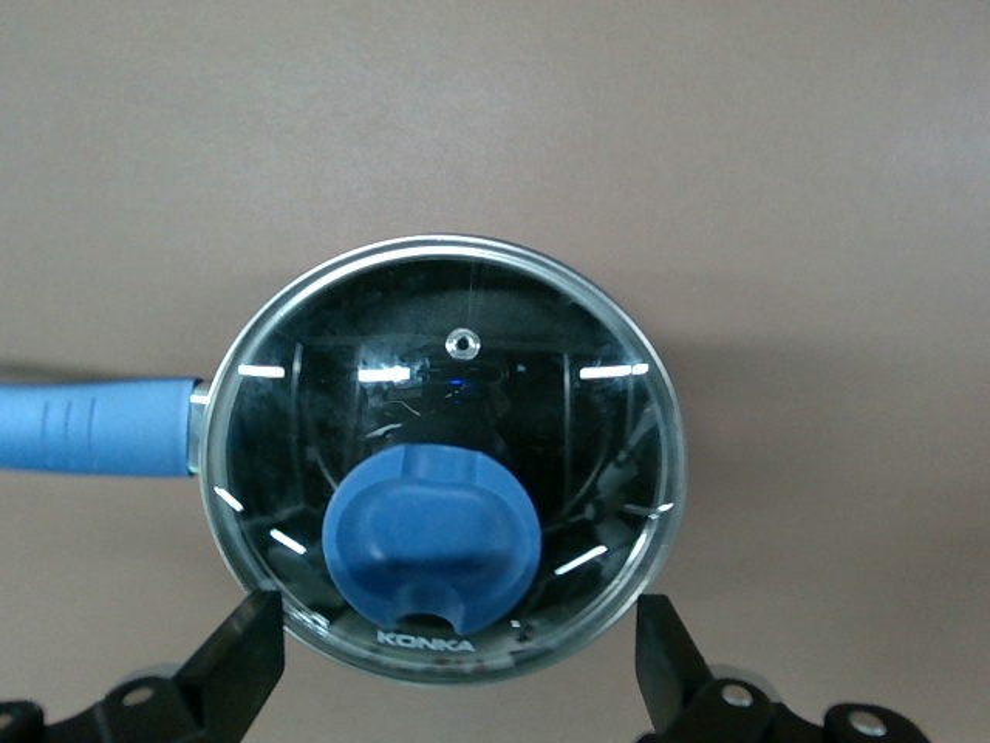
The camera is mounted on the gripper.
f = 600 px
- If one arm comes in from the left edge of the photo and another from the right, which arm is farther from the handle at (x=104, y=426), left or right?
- right
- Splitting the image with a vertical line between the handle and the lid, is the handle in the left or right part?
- left
